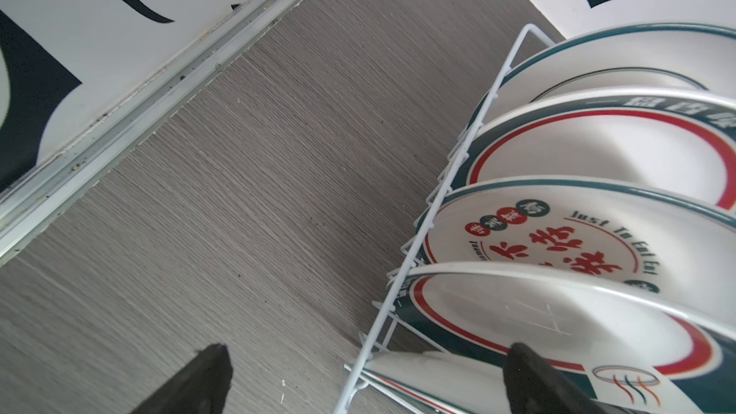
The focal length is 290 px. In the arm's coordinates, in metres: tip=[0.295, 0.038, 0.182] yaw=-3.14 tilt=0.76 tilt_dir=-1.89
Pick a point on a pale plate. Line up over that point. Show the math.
Pale plate: pixel (679, 141)
Where the gripper would land: (307, 309)
Offset right in the picture ≈ 0.163 m
Offset up in the picture ≈ 0.087 m
Picture right, in the arm's axes = (cos(yaw), sin(yaw)) = (cos(-3.14), sin(-3.14)) = (-1.000, -0.002)
Picture up, in the arm's axes = (-sin(yaw), cos(yaw)) = (0.002, -1.000)
Move = offset right * picture right + offset up * picture up = 0.163 * (-1.000, -0.002) + 0.087 * (0.002, -1.000) = (-0.163, -0.087) m
Goal = tip + move = (0.295, 0.038) + (-0.163, -0.087) = (0.132, -0.049) m
Length of the move = sqrt((-0.163)^2 + (-0.087)^2) = 0.185 m
Already lined up (within 0.02 m)? 0.185 >= 0.02, so no
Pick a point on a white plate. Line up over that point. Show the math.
White plate: pixel (661, 354)
Where the gripper would land: (307, 309)
Offset right in the picture ≈ 0.165 m
Offset up in the picture ≈ -0.012 m
Picture right, in the arm's axes = (cos(yaw), sin(yaw)) = (cos(-3.14), sin(-3.14)) = (-1.000, -0.002)
Picture up, in the arm's axes = (-sin(yaw), cos(yaw)) = (0.002, -1.000)
Move = offset right * picture right + offset up * picture up = 0.165 * (-1.000, -0.002) + (-0.012) * (0.002, -1.000) = (-0.165, 0.012) m
Goal = tip + move = (0.295, 0.038) + (-0.165, 0.012) = (0.130, 0.050) m
Length of the move = sqrt((-0.165)^2 + 0.012^2) = 0.165 m
Already lined up (within 0.02 m)? 0.165 >= 0.02, so no
